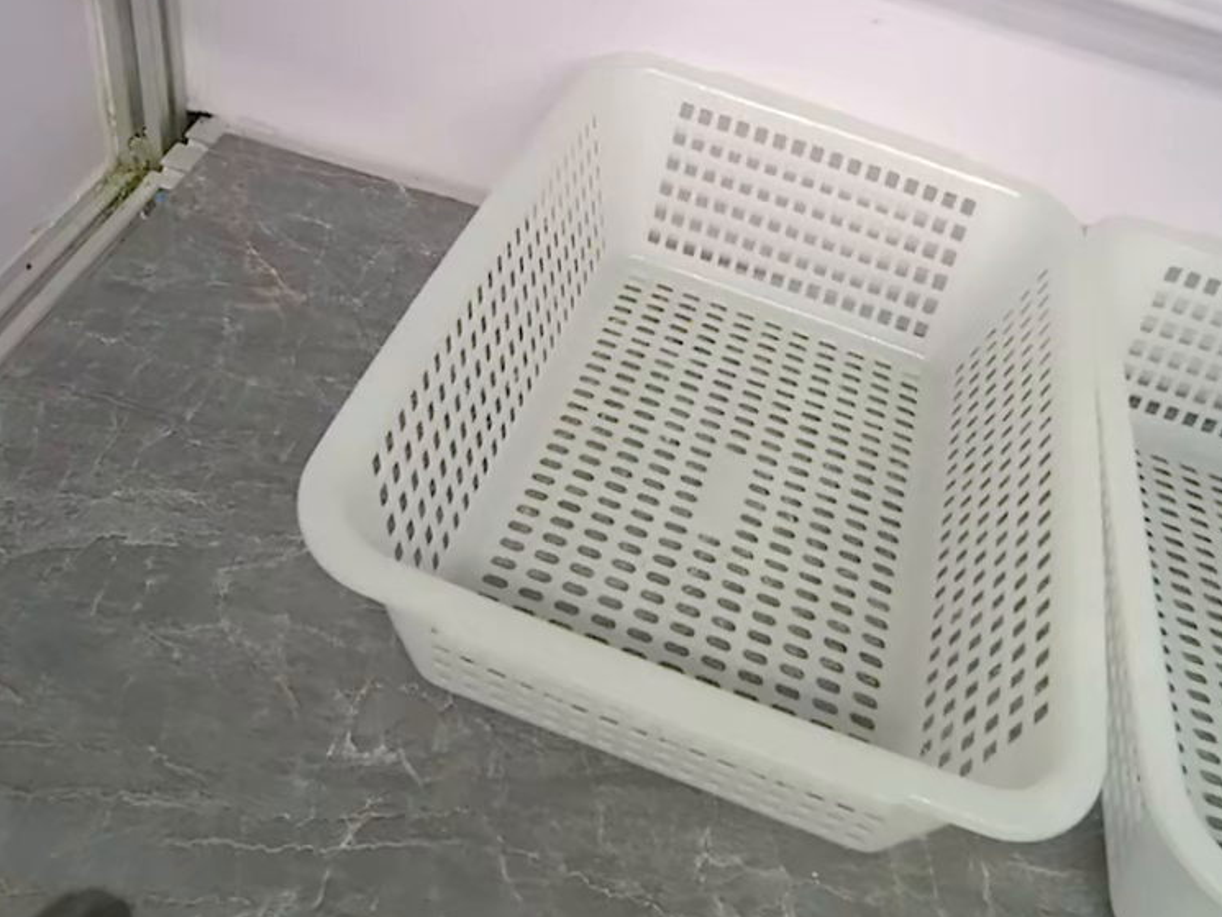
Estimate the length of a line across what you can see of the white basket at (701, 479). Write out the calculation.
Physical size ≈ 26.6 cm
Opposite edges: (409, 310), (1101, 580)
Size in the image = √((1101 - 409)² + (580 - 310)²) = 743 px
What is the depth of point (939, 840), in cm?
42.3
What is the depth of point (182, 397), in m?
0.504
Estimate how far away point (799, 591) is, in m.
0.486
